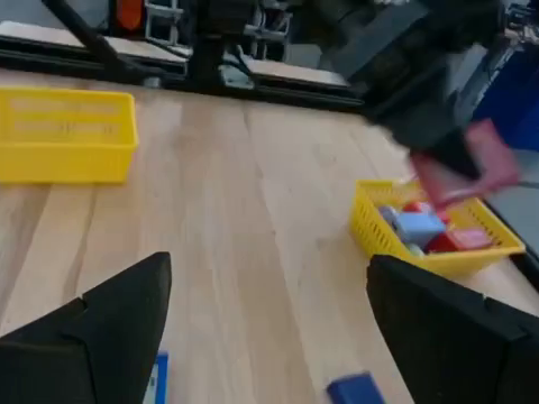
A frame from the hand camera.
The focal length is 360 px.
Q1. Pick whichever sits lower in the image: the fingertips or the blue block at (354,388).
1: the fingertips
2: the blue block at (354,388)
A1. 2

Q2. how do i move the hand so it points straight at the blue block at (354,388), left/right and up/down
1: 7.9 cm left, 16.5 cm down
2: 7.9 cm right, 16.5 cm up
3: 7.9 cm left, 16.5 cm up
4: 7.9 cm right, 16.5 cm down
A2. 4

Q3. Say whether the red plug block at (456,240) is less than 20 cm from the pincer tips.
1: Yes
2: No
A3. 2

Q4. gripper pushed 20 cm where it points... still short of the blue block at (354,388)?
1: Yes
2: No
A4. 2

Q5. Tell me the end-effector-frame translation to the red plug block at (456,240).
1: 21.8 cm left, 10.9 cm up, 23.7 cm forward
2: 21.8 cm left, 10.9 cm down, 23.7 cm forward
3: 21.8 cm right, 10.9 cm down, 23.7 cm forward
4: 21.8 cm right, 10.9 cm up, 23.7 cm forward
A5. 3

